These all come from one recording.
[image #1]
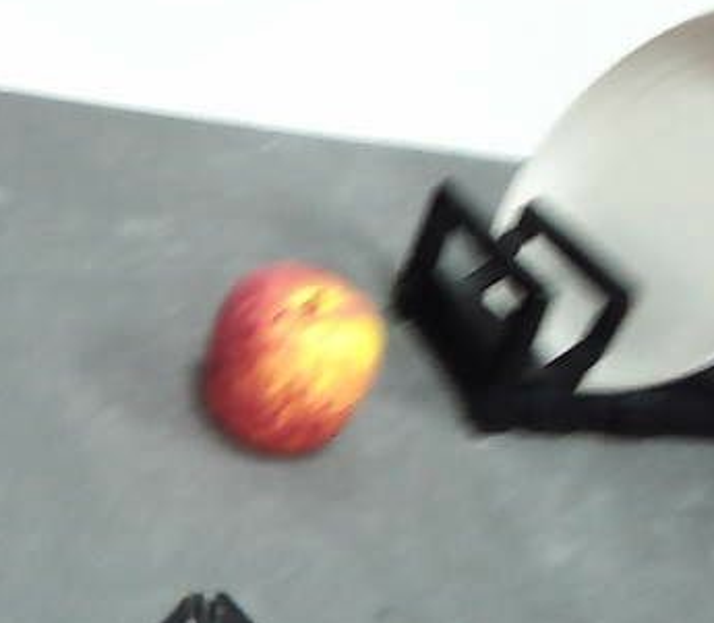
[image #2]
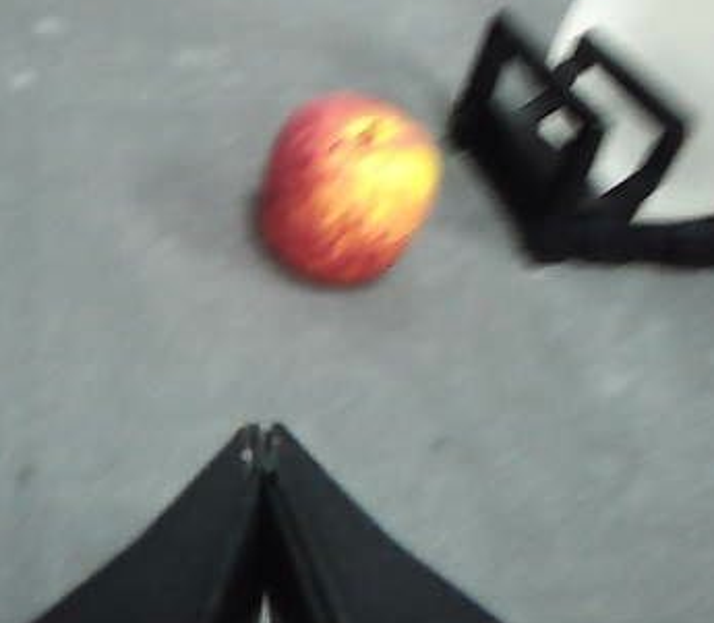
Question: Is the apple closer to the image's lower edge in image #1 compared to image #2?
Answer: yes

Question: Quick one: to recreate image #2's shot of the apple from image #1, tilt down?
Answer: yes

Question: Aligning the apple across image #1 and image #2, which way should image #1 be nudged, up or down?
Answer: up

